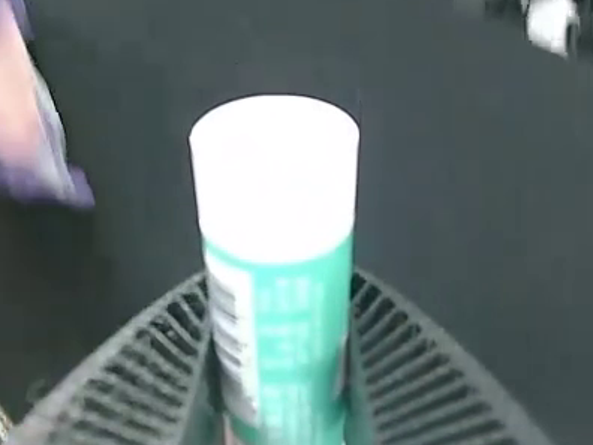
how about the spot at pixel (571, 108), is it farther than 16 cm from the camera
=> yes
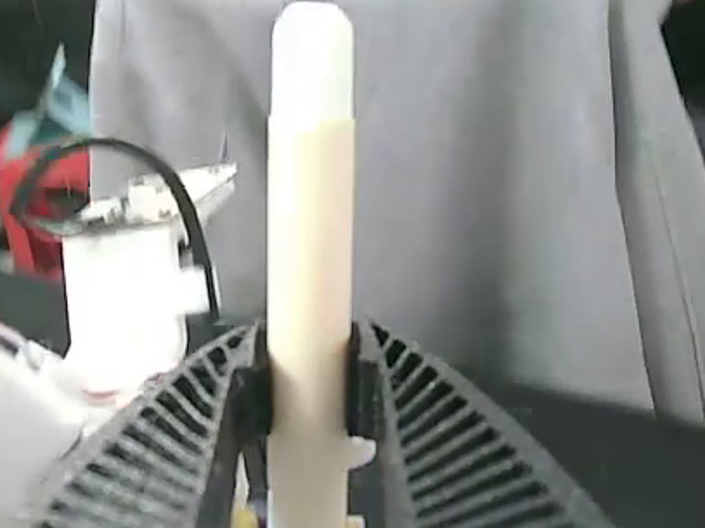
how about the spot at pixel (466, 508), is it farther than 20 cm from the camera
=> no
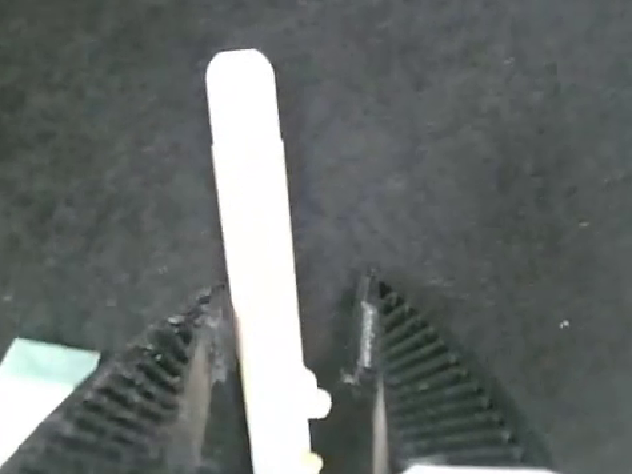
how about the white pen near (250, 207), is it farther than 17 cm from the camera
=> no
